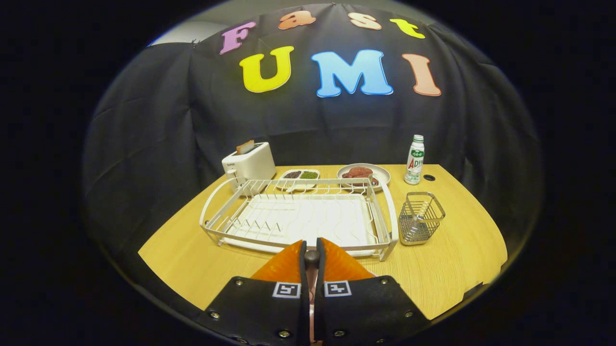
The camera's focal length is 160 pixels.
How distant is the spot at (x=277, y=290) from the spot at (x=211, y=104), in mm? approx 1037 mm
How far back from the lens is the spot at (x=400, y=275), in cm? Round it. About 20 cm.
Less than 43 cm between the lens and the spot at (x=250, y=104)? no
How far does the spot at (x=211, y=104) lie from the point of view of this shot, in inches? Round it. Looks like 27 in.
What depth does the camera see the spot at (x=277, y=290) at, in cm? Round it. The depth is 6 cm.
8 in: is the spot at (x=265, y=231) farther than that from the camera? yes
